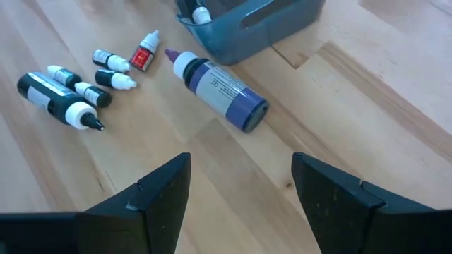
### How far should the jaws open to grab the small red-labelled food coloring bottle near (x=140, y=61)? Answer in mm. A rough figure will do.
roughly 18 millimeters

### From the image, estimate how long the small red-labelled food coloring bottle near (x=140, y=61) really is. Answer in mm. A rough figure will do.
roughly 50 millimeters

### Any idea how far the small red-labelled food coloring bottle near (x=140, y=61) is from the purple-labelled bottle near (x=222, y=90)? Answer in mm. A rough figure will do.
roughly 113 millimeters

